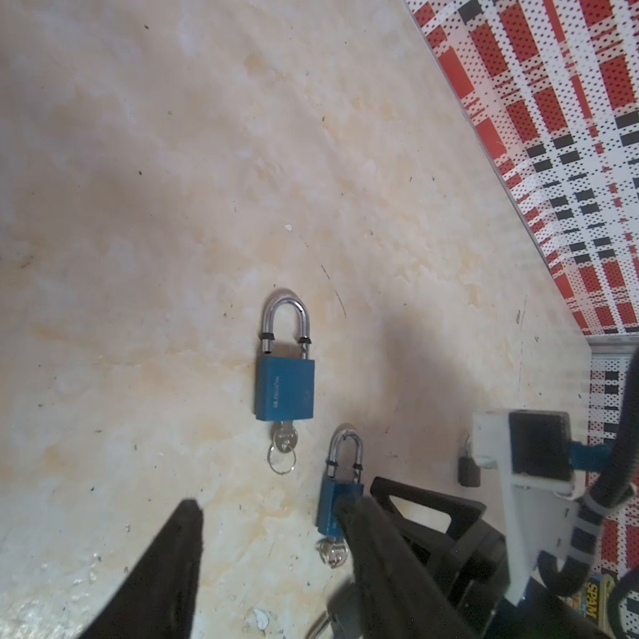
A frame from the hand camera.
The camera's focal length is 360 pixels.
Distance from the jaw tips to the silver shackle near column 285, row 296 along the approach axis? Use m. 0.176 m
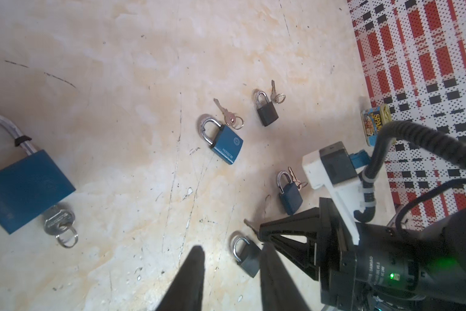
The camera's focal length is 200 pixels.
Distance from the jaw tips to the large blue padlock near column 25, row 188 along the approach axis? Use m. 0.058 m
